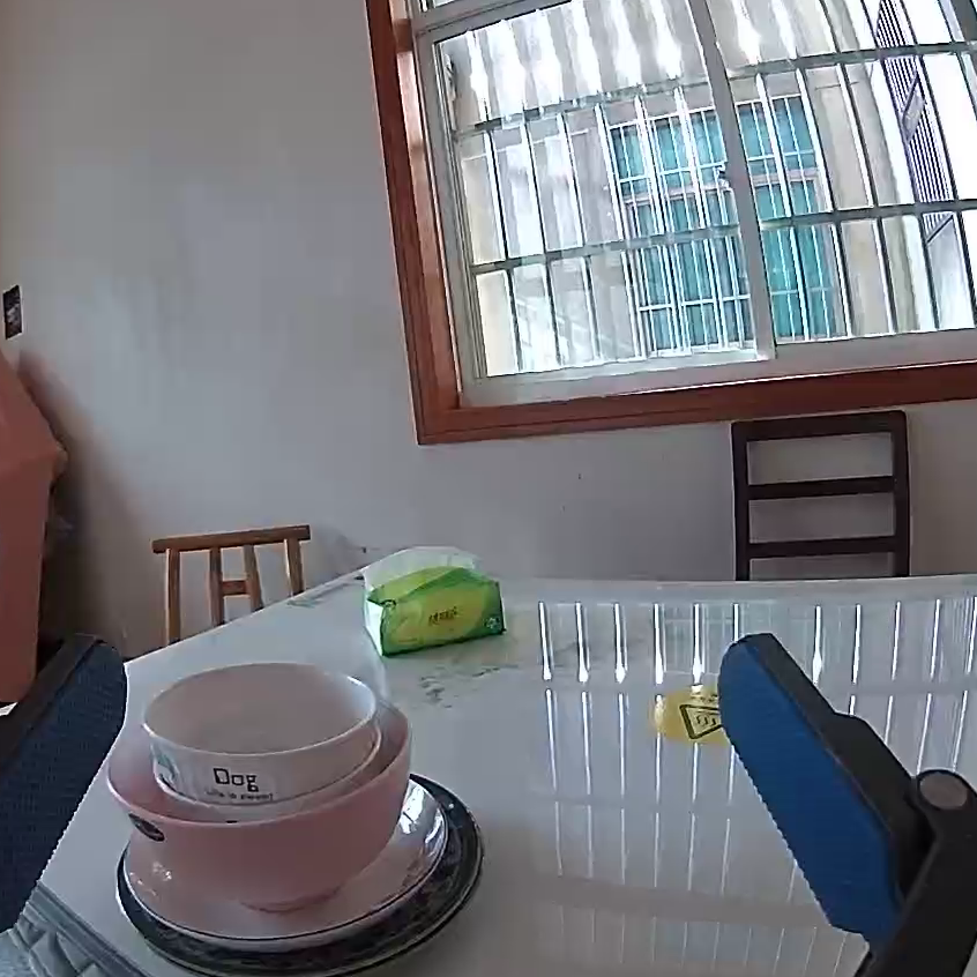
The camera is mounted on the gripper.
Where would the white bowl at (237, 736) land, bottom or top, once the image is given a quarter-turn clockwise?
Options: bottom | top
Answer: top
Someone sharing the camera's viewpoint is told to glance toward the pink bowl at (295, 860). With 12 o'clock straight ahead, should they glance nearer 9 o'clock or 3 o'clock?
Options: 9 o'clock | 3 o'clock
Answer: 9 o'clock
Sliding the pink bowl at (295, 860) straight sideways out of the frame, which way is the shorter trip, right or left?
Options: right | left
Answer: left
